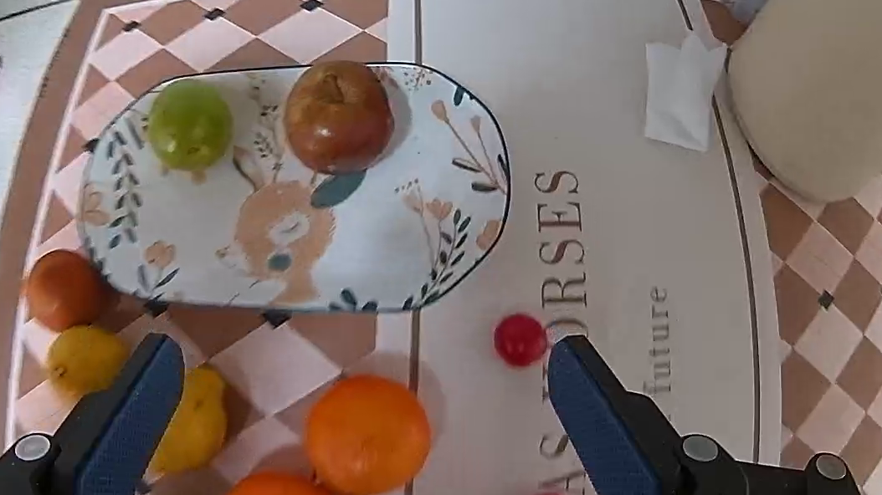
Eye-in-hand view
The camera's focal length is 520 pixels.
Question: If this photo were rotated 90 degrees counterclockwise, would the green apple near (x=190, y=125) be below or above the tissue near (x=682, y=93)?
Answer: below

Question: If the tissue near (x=682, y=93) were turned to face away from the brownish-red apple near (x=339, y=116), which way would it face in the image, right or left?
Answer: right

Question: To crop the green apple near (x=190, y=125) out of this picture while leaving the brownish-red apple near (x=339, y=116) in, which edge, right or left, should the crop come from?
Answer: left

